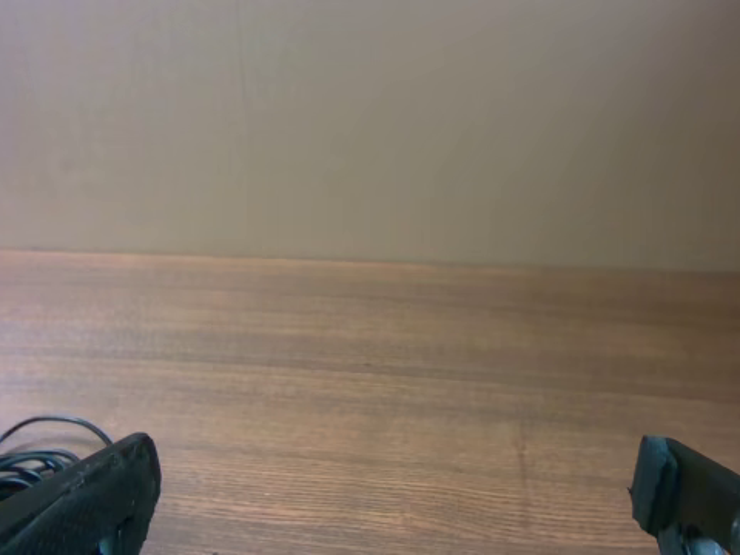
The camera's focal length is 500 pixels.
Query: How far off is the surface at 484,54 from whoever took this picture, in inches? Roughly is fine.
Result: It's roughly 21 inches from the lens.
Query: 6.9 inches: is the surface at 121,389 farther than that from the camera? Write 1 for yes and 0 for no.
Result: 1
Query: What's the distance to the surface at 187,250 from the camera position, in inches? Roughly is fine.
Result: It's roughly 26 inches from the lens.
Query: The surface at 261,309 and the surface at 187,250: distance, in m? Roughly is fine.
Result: Best guess: 0.20 meters.
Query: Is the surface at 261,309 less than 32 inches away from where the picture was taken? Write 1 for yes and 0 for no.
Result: 1
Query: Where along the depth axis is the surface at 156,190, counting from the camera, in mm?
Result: It's 640 millimeters away.
